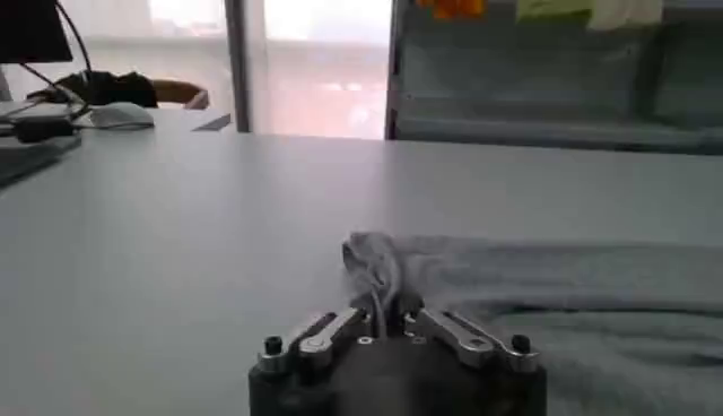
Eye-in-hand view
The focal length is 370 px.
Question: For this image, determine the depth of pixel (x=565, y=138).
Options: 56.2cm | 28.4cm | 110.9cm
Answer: 110.9cm

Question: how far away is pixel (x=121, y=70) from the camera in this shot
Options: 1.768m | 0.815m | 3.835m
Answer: 1.768m

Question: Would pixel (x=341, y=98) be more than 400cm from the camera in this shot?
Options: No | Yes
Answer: No

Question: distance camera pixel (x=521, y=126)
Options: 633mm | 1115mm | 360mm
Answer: 1115mm

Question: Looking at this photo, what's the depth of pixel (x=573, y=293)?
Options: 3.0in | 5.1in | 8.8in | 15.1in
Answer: 8.8in

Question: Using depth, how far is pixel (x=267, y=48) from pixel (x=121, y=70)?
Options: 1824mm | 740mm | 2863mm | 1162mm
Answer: 740mm

